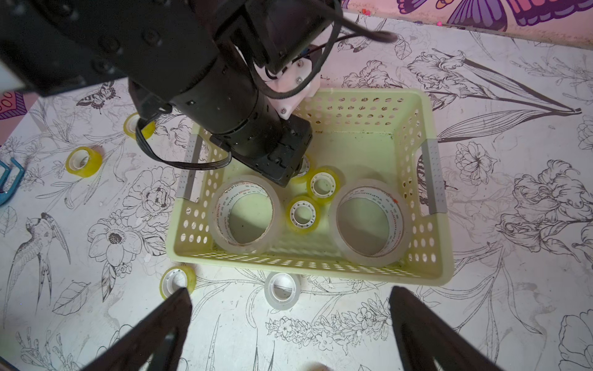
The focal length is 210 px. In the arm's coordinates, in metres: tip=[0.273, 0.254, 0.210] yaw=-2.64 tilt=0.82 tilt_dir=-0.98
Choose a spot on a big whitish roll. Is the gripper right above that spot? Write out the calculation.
Big whitish roll: pixel (247, 185)
Where the gripper would land: (307, 278)
Offset right in the image ~ -0.079 m
Offset up in the image ~ 0.113 m
Image right, in the arm's axes = (cos(yaw), sin(yaw)) = (cos(-2.64), sin(-2.64)) = (-0.877, -0.481)
Image up, in the arm's axes = (-sin(yaw), cos(yaw)) = (0.481, -0.877)
Move = offset right * image right + offset up * image up = -0.079 * (-0.877, -0.481) + 0.113 * (0.481, -0.877) = (0.124, -0.061) m
New position = tip + move = (0.273, 0.254) + (0.124, -0.061) = (0.397, 0.193) m
Distance to move = sqrt(0.124**2 + (-0.061)**2) = 0.138 m
Lined up (within 0.02 m)? 0.138 >= 0.02, so no
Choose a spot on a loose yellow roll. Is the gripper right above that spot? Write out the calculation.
Loose yellow roll: pixel (178, 280)
Where the gripper would land: (307, 278)
Offset right in the image ~ -0.185 m
Offset up in the image ~ -0.006 m
Image right, in the arm's axes = (cos(yaw), sin(yaw)) = (cos(-2.64), sin(-2.64)) = (-0.877, -0.481)
Image up, in the arm's axes = (-sin(yaw), cos(yaw)) = (0.481, -0.877)
Move = offset right * image right + offset up * image up = -0.185 * (-0.877, -0.481) + (-0.006) * (0.481, -0.877) = (0.159, 0.094) m
New position = tip + move = (0.273, 0.254) + (0.159, 0.094) = (0.432, 0.348) m
Distance to move = sqrt(0.159**2 + 0.094**2) = 0.185 m
Lined up (within 0.02 m)? 0.185 >= 0.02, so no
